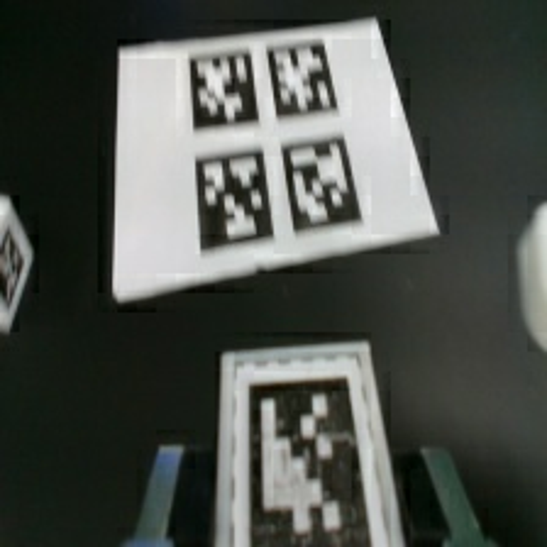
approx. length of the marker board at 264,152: 211 mm
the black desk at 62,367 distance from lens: 213 mm
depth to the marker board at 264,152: 274 mm
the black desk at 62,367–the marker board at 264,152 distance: 147 mm
